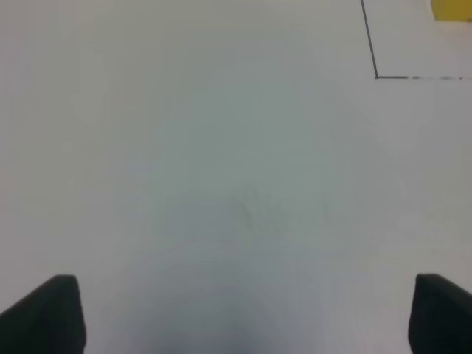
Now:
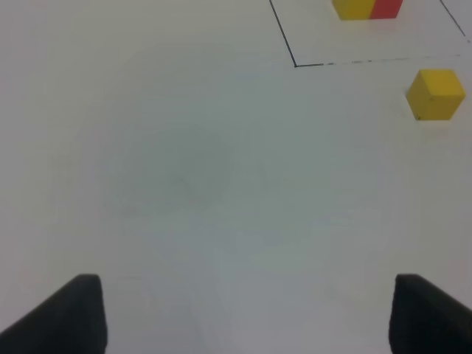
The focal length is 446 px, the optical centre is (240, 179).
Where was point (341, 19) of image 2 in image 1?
[436, 20]
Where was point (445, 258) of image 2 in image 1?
out of view
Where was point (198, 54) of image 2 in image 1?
[274, 53]
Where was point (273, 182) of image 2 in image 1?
[337, 218]
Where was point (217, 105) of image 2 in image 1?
[288, 120]
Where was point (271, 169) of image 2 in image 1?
[336, 203]
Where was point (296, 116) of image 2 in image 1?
[370, 141]
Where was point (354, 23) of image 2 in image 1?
[449, 27]
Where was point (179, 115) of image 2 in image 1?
[248, 128]
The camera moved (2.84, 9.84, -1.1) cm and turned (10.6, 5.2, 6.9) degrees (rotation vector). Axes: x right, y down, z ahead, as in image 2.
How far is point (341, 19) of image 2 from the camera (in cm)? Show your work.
Match in image 1: (436, 20)
Lens distortion: small
Corrected for the turn = (436, 20) rotated by (-10.6, -5.2, -6.9) degrees = (367, 94)
Shift in y = 94 − 19 = 75 px
Pixels from centre = 94 − 179 = -85 px
Depth = (focal length × move down − pixels from centre × move ahead) / shift = (446 × 9.84 − (-85) × (-1.1)) / 75 = (4388.64 − 93.5) / 75 = 4295.14 / 75 = 57.3 cm
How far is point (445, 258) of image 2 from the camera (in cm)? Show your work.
Match in image 1: out of view, so can't triangulate
Estimated depth ≈ 37.4 cm
